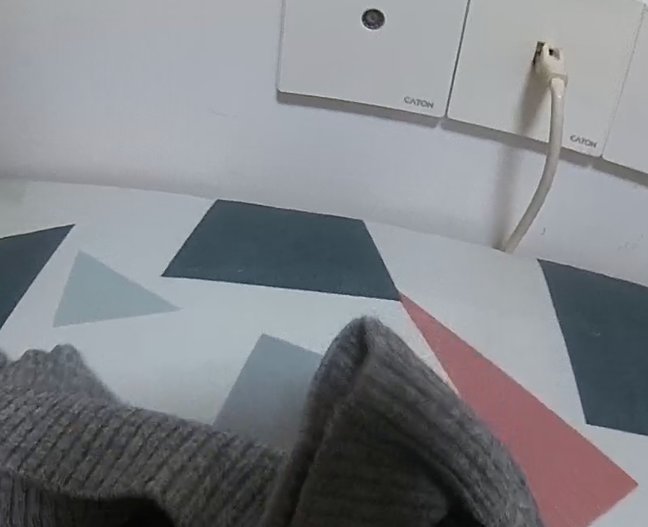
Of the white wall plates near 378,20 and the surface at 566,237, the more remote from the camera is the surface at 566,237.
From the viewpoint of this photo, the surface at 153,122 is 31.7 cm away.
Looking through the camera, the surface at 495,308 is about 27.4 cm away.
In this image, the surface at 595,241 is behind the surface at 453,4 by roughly 5.5 cm.
